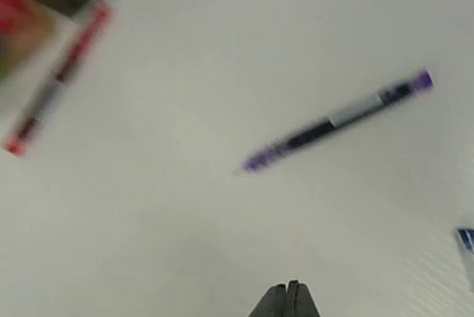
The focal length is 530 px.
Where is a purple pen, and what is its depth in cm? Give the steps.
Location: (391, 96)
Edges: (242, 167), (430, 77)
Size in pixels = sqrt((430 - 242)^2 + (167 - 77)^2) = 208 px
Physical size: about 11.7 cm
Depth = focal length * physical size / size in pixels = 530 * 11.7 / 208 = 29.8 cm
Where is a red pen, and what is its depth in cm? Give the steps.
Location: (35, 113)
Edges: (12, 151), (106, 4)
Size in pixels = sqrt((106 - 12)^2 + (151 - 4)^2) = 174 px
Physical size: about 11.5 cm
Depth = focal length * physical size / size in pixels = 530 * 11.5 / 174 = 35.0 cm
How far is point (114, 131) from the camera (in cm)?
32.8
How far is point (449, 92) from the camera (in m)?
0.281
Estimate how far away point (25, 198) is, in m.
0.345
